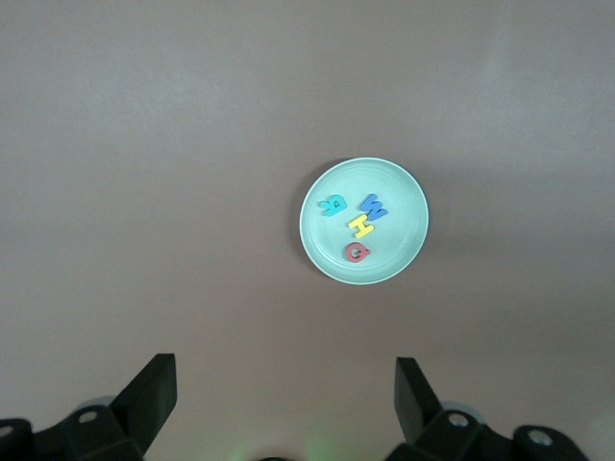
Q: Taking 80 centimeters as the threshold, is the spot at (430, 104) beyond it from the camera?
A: No.
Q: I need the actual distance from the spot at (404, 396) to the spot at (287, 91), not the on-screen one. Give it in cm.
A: 48.7 centimeters.
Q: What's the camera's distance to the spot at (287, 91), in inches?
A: 21.2 inches.
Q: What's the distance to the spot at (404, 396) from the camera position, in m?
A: 0.136 meters.
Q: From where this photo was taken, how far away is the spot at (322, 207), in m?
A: 0.580 meters.
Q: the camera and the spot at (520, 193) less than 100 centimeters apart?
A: Yes.
